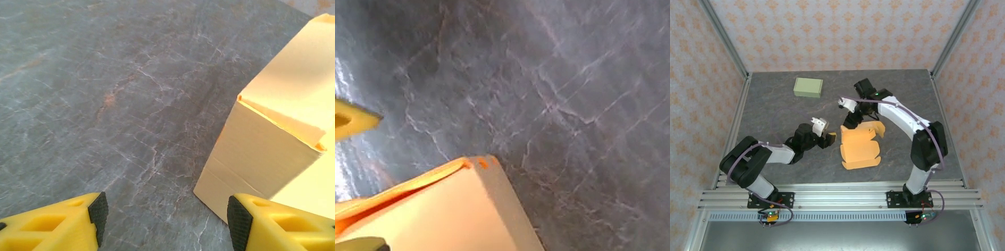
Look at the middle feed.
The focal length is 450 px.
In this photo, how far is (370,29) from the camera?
23.1cm

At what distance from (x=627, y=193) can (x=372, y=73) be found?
0.140 metres

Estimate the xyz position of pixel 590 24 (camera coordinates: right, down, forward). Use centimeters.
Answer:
(4.3, -5.0, 21.4)

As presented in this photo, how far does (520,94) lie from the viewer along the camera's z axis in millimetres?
218

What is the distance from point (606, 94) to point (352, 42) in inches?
5.22

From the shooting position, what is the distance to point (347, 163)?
23.1cm

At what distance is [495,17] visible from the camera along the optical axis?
0.221 metres

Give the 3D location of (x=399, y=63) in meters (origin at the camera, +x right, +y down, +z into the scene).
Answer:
(-0.052, -0.032, 0.228)

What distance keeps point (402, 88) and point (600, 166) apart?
0.105 metres

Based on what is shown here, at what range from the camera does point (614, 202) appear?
211mm

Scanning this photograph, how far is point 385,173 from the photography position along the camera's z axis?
228mm

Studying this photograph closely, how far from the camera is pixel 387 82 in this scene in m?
0.229

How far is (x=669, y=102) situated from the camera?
20.7 centimetres

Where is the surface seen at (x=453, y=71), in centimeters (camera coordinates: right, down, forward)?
(-2.4, -2.8, 22.4)

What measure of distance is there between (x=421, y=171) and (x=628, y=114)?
4.13 inches

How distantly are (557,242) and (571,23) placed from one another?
0.106m

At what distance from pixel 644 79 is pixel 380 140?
13.4cm

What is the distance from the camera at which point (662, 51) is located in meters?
0.208
